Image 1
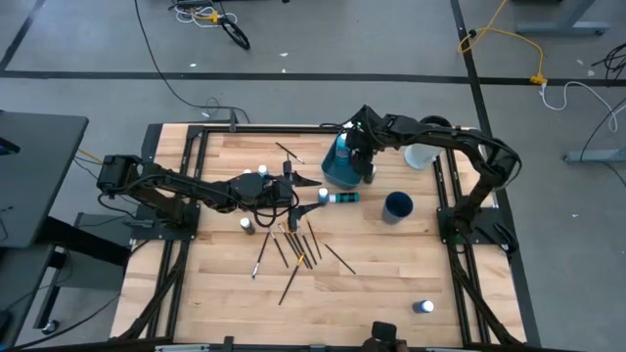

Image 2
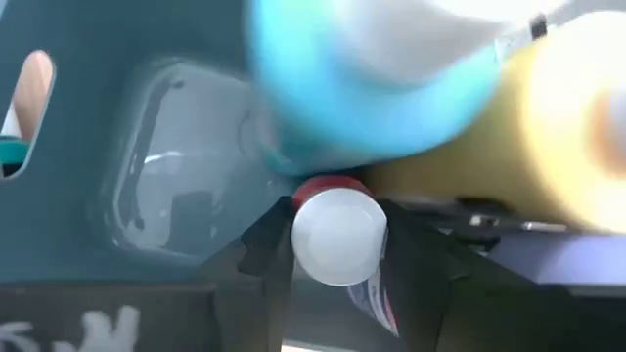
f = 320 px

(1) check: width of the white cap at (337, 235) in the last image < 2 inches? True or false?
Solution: True
